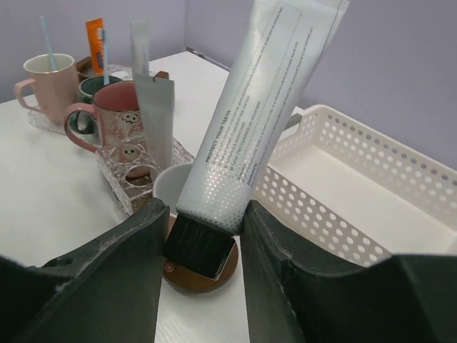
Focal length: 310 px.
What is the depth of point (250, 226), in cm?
11.8
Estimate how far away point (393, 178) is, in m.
0.494
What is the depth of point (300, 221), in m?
0.418
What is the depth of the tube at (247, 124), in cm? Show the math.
Real size ≈ 3.1 cm
Edges: (215, 109), (278, 139)
Size in the image = √((278 − 215)² + (139 − 109)²) = 70 px
Distance from the camera = focal length × real size / size in the image = 310 × 3.1 / 70 = 13.7 cm
